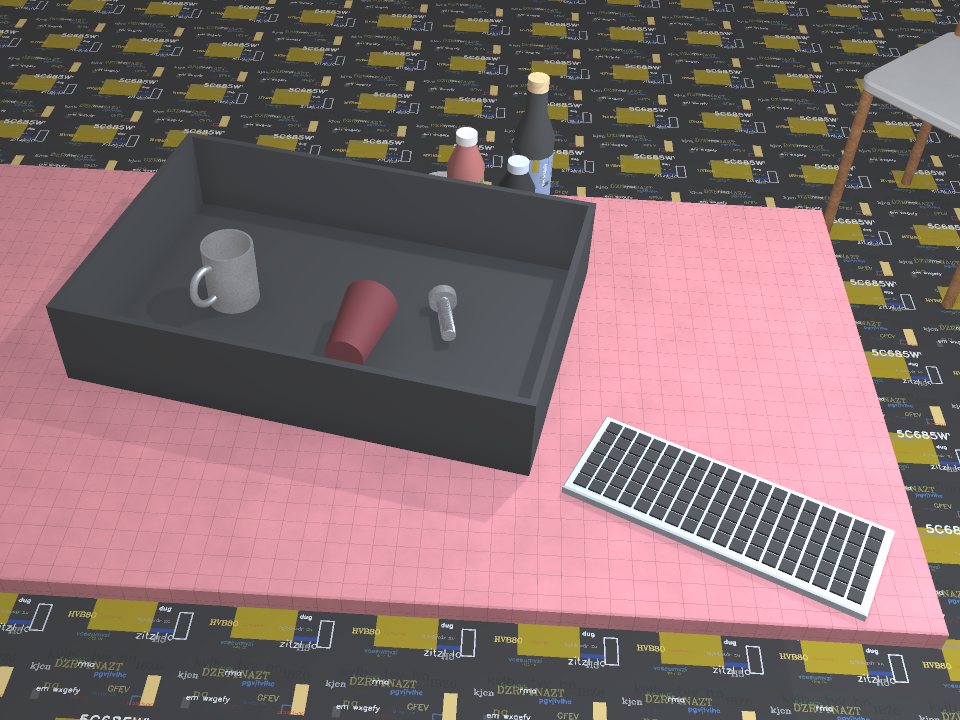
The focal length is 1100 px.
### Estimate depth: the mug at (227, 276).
145 cm.

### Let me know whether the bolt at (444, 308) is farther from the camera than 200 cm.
No.

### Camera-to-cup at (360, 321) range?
140 cm.

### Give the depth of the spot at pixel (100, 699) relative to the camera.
192 cm.

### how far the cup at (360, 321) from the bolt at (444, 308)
13 cm.

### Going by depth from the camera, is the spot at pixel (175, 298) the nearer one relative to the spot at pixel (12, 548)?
No.

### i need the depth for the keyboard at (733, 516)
126 cm.

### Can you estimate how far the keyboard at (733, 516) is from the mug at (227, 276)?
71 cm.

